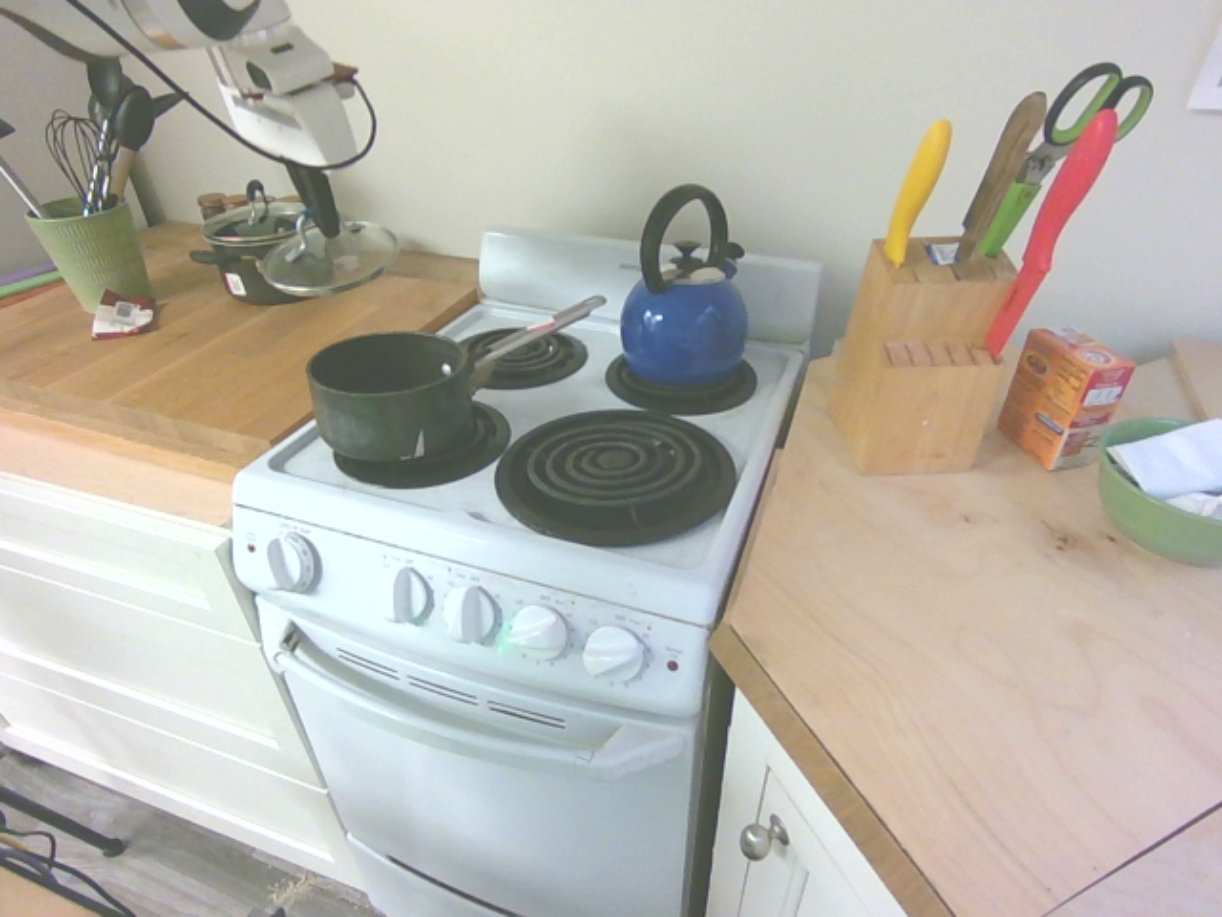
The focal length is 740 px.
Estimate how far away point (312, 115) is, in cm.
70.4
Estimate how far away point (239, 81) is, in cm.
70.8
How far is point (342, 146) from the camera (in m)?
0.733
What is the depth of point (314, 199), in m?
0.819
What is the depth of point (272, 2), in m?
0.690
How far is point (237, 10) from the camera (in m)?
0.611
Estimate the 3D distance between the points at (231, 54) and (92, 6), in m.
0.120
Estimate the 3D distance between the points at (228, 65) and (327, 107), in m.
0.098
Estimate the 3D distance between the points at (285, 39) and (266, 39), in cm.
1.9
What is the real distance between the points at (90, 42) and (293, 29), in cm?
17.5
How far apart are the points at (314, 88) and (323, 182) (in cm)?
12.3
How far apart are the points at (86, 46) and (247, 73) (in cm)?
12.5
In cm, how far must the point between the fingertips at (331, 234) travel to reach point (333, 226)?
1.4
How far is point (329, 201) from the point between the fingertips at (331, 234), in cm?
4.4
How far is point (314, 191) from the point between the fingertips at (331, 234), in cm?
6.2
